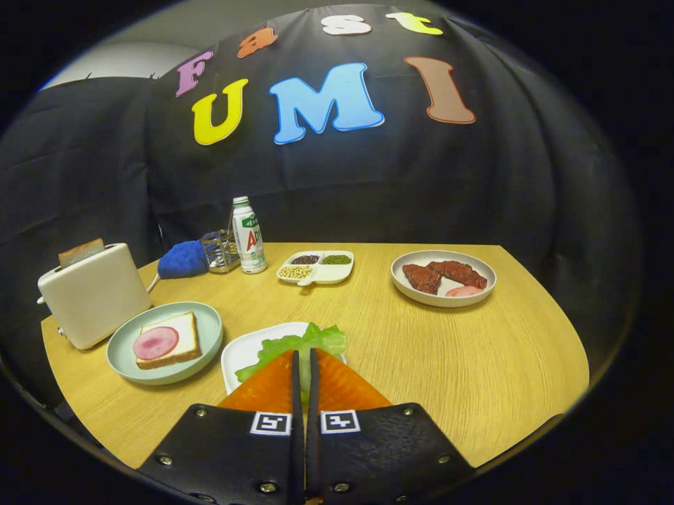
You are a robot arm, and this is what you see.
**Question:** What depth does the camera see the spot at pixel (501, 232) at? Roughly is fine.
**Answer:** Roughly 56 centimeters.

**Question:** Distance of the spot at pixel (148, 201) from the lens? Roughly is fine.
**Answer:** I'd say 93 centimeters.

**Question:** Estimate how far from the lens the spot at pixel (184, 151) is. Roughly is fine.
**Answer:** Approximately 74 centimeters.

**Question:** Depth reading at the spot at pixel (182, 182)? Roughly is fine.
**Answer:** Maybe 80 centimeters.

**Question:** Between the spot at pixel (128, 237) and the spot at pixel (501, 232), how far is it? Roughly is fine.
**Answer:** ~161 centimeters

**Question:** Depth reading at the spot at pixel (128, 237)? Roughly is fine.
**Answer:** It's about 83 centimeters away.

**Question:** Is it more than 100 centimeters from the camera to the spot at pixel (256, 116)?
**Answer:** No.

